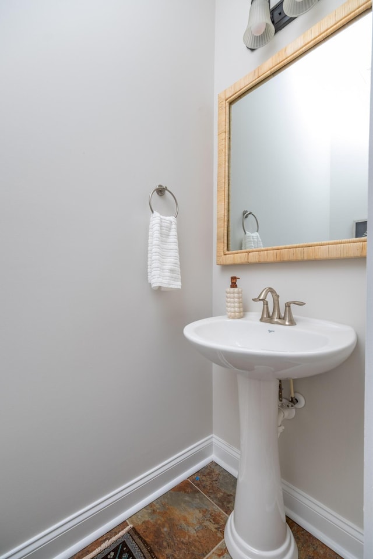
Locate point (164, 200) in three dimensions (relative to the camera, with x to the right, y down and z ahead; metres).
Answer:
(-0.10, -0.36, 1.17)

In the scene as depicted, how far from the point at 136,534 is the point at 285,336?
94cm

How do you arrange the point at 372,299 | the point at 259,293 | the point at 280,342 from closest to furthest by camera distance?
the point at 372,299
the point at 280,342
the point at 259,293

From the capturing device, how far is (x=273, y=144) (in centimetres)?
112

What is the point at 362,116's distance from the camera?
0.86m

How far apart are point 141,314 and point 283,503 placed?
901mm

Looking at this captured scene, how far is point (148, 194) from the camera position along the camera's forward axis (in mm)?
1111

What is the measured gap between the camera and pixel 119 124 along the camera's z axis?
40.2 inches

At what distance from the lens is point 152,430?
1.14 meters

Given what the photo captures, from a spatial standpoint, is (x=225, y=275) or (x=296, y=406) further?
(x=225, y=275)

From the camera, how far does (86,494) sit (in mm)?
951

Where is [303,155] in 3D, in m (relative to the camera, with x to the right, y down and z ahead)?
(0.47, -0.50, 1.03)

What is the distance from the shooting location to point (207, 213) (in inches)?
53.0

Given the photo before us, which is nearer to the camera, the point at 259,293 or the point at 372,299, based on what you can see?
the point at 372,299

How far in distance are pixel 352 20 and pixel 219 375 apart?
4.98ft

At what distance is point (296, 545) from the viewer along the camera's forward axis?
0.91 m

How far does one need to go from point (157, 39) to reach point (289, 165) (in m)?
0.81

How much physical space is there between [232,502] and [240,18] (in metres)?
2.22

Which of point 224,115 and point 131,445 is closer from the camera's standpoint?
point 131,445

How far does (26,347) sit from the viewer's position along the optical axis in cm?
83

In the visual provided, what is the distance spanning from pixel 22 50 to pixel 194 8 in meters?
0.95

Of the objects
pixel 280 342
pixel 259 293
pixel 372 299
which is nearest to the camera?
pixel 372 299

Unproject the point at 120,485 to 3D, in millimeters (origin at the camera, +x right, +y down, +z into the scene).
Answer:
(-269, 839, 1040)
